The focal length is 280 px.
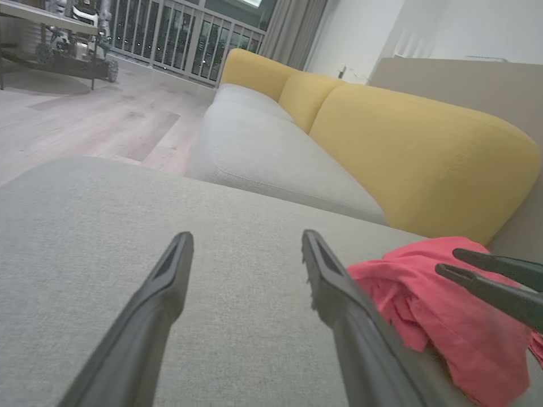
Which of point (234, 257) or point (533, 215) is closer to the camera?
point (234, 257)

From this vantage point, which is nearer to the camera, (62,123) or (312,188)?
(312,188)

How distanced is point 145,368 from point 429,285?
28.9 centimetres

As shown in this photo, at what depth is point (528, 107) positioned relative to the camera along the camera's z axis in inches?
36.89

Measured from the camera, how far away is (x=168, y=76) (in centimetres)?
348.0

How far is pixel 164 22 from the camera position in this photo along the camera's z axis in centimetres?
337.6

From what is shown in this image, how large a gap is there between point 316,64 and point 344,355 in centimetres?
344.1

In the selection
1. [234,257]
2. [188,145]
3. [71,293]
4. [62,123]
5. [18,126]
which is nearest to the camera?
[71,293]

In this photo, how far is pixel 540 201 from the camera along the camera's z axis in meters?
0.823

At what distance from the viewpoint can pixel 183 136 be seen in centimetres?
190.0

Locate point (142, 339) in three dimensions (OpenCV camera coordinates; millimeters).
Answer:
(-30, 32, 60)

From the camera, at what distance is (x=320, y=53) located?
3.054 metres

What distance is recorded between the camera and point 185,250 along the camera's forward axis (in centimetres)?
9.2

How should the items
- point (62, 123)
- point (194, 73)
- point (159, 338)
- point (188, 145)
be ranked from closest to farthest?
point (159, 338) → point (62, 123) → point (188, 145) → point (194, 73)

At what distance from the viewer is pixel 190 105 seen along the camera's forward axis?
2.873 metres

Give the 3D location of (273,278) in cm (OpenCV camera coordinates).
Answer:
(0.2, 8.5, 30.8)

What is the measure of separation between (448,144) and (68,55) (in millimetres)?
2881

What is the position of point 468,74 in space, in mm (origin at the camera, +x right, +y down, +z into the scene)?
(813, -534, 1207)

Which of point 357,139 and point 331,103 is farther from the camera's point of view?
point 331,103

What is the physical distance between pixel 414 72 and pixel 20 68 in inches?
107.94

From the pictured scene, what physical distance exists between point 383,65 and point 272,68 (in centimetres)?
121.5

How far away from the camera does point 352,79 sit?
217.2cm
